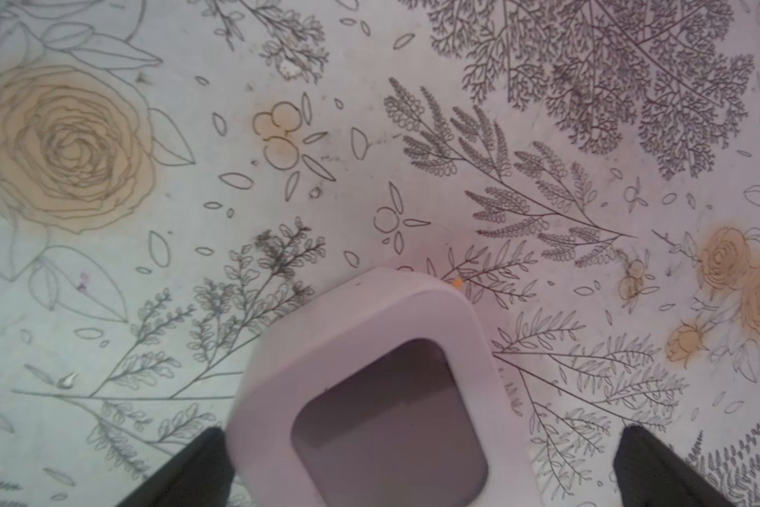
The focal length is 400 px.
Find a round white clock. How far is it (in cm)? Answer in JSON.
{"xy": [444, 482], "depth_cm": 11.0}
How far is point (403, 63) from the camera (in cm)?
12.2
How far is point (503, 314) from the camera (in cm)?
15.0
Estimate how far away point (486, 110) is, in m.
0.133
